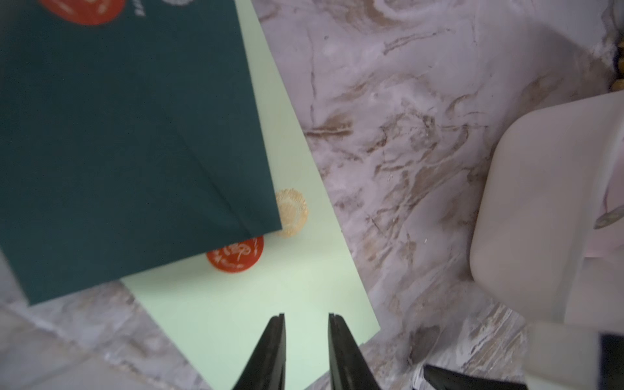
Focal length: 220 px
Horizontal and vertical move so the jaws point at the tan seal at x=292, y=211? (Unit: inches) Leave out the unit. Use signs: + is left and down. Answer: 0.4, -1.0
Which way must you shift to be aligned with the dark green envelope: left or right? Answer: left
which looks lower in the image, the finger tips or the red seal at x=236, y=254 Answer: the finger tips
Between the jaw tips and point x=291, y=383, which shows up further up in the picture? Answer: the jaw tips
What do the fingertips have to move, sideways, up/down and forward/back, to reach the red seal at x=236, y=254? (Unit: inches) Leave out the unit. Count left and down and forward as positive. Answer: 1.6, -0.4, 1.3
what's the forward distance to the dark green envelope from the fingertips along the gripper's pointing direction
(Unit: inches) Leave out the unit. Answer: 1.3
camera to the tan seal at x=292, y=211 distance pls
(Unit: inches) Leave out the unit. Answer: 5.0
